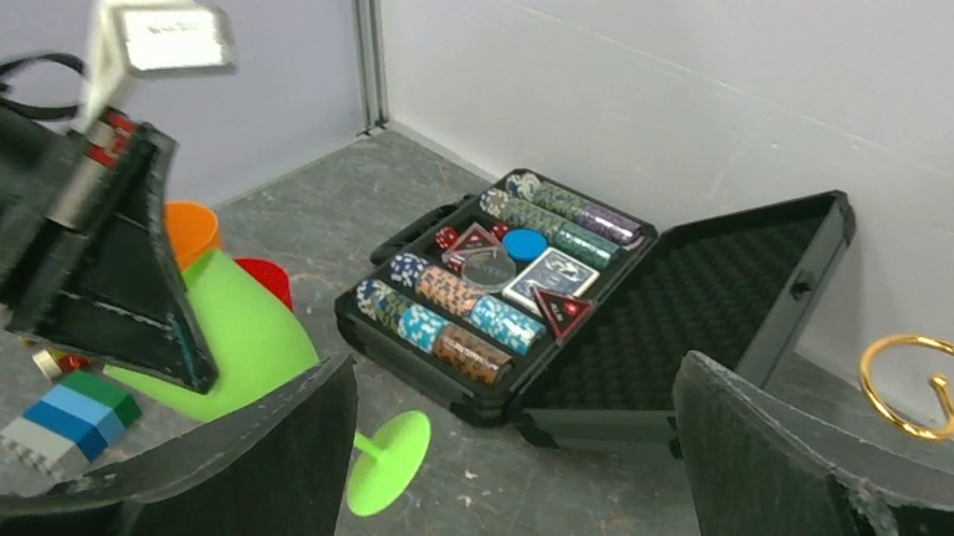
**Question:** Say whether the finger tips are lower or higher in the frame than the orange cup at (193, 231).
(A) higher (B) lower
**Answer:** (B) lower

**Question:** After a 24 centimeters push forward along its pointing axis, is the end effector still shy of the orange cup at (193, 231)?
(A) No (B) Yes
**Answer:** (A) No

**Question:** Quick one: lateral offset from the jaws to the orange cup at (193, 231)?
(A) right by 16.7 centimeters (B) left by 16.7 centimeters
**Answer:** (B) left by 16.7 centimeters

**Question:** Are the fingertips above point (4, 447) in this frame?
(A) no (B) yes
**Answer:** (B) yes

